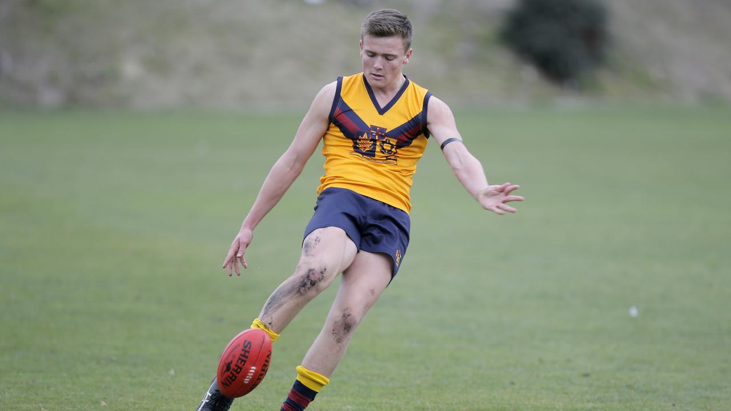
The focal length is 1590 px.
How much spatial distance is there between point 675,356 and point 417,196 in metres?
22.5

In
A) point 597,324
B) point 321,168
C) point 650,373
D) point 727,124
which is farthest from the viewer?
point 727,124

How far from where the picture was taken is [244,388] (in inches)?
377

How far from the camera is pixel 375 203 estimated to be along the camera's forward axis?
10.6m

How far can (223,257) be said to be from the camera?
961 inches

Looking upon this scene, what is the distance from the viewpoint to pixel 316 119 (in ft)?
36.0

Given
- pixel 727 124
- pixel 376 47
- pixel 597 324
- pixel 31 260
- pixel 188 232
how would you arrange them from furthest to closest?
pixel 727 124, pixel 188 232, pixel 31 260, pixel 597 324, pixel 376 47

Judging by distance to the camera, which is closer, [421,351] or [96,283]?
[421,351]

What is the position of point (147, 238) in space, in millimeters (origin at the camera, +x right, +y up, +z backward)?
(-3669, -561, -26703)

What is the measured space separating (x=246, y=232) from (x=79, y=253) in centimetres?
1379

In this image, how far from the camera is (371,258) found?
34.5 feet

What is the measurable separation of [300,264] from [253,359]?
2.53 ft

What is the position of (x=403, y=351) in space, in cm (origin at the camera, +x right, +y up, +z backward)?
(36, -140, -1524)

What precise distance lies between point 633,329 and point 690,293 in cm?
350

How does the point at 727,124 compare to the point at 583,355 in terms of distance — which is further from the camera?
the point at 727,124

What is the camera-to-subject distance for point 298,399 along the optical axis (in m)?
10.2

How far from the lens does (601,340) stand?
16.1 m

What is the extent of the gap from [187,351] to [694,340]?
515 centimetres

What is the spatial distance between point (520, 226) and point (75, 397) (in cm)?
1923

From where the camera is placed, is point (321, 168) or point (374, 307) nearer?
point (374, 307)

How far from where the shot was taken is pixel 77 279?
20.8 m

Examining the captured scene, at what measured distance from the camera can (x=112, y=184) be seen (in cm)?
3822

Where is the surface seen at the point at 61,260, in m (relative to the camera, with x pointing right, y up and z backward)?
(-4.41, -0.80, -23.11)
